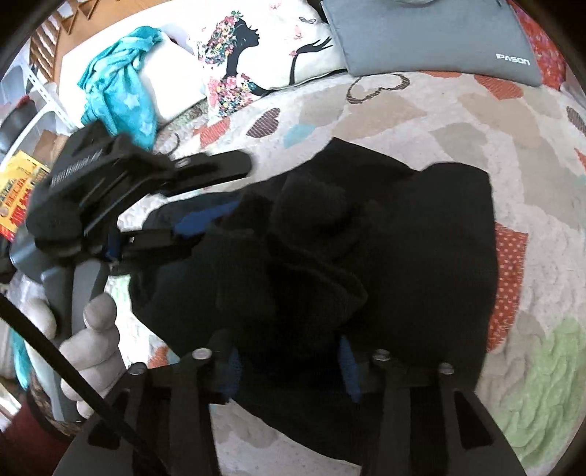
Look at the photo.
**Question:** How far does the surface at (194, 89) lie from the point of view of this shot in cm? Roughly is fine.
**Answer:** About 51 centimeters

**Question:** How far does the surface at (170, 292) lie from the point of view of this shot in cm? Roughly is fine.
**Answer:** About 19 centimeters

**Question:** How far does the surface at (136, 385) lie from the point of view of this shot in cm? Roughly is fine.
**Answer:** About 5 centimeters

